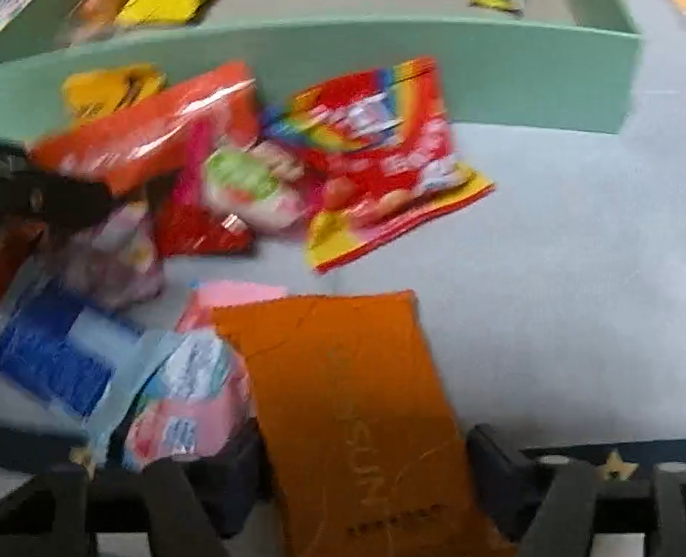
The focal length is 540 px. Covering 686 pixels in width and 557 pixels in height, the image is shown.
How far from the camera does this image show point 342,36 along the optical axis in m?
0.22

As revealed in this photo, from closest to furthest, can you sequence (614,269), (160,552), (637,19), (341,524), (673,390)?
(160,552) < (341,524) < (673,390) < (614,269) < (637,19)

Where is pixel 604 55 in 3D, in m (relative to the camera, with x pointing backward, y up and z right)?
(-0.206, 0.101, 0.114)

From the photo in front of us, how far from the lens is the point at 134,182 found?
0.702ft

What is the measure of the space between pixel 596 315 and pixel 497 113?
0.367 feet

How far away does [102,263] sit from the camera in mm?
215

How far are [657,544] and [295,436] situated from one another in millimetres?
93

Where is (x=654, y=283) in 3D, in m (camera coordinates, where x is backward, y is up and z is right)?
(-0.188, -0.001, 0.122)

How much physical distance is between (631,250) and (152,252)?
0.20m

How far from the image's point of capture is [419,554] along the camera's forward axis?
116mm

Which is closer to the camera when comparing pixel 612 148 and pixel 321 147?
pixel 321 147

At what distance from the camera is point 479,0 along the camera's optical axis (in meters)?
0.31

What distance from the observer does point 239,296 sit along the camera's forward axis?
200 millimetres

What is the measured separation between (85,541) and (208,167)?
156mm

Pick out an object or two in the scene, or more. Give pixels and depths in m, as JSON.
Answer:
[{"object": "green tray", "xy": [313, 61], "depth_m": 0.236}, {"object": "pink pack", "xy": [188, 404], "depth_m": 0.171}, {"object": "blue pack", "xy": [57, 353], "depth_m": 0.187}, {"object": "flat orange packet", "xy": [364, 404], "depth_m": 0.141}, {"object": "rainbow red bag", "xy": [378, 156], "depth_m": 0.205}]

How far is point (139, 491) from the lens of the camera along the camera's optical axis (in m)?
0.08

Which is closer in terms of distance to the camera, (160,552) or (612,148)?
(160,552)

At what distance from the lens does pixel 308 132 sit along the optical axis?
20.2 cm
